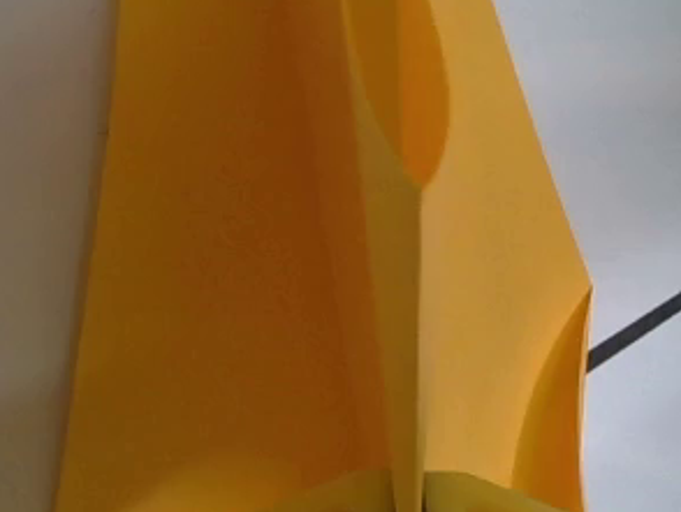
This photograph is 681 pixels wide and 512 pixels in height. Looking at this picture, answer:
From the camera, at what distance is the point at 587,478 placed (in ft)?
0.559

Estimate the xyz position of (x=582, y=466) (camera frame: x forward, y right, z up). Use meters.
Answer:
(0.166, 0.044, -0.038)

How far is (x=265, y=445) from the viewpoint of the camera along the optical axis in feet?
0.382

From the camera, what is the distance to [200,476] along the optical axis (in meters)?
0.110

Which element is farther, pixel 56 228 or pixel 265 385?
pixel 265 385

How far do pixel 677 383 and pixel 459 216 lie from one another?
83 mm

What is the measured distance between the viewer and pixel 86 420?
0.100 m

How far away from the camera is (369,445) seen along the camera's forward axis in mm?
126

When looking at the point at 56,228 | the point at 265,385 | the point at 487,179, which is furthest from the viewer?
the point at 487,179

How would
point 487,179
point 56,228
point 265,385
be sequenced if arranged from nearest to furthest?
point 56,228
point 265,385
point 487,179

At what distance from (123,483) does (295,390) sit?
0.025 meters

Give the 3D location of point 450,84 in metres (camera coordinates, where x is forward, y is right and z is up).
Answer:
(0.131, 0.016, 0.025)

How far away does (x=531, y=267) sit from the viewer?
15.1 cm

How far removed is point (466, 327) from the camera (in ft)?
0.460

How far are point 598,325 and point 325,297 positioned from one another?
69 mm

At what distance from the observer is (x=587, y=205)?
16.2 cm

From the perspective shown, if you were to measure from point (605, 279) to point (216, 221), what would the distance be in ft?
0.288

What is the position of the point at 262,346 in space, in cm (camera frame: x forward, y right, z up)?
(11.5, -0.9, -1.1)

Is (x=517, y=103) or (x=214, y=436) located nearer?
(x=214, y=436)

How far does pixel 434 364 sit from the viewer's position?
13.5cm

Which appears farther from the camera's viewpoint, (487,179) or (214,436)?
(487,179)
